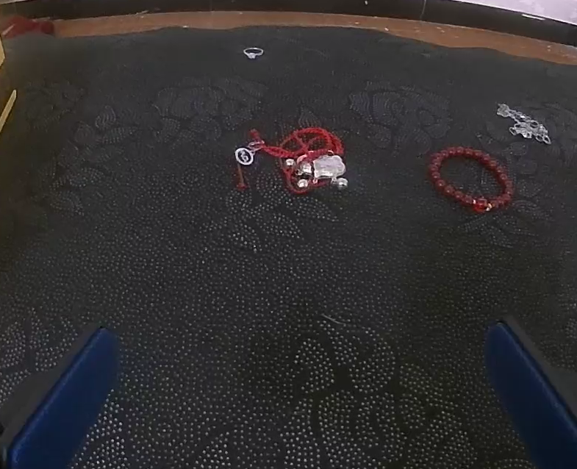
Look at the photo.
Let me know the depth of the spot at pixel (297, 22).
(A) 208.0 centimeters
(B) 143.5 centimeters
(B) 143.5 centimeters
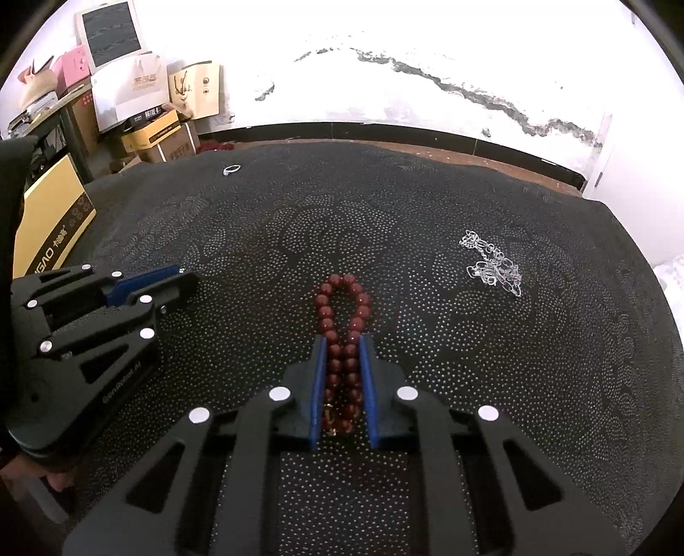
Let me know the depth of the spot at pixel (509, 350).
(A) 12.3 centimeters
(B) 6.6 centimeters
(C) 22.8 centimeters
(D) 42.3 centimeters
(A) 12.3 centimeters
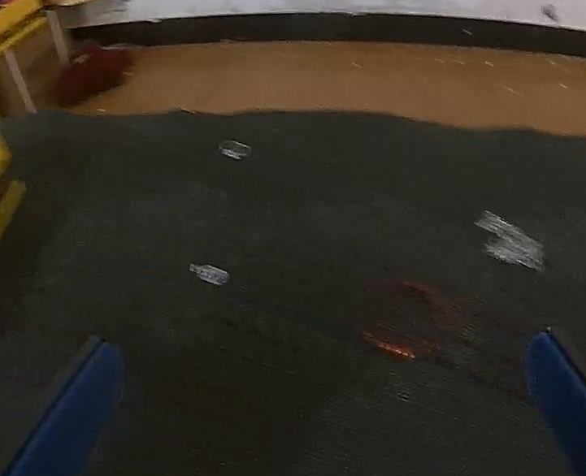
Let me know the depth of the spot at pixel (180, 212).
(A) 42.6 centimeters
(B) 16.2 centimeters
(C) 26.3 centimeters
(A) 42.6 centimeters
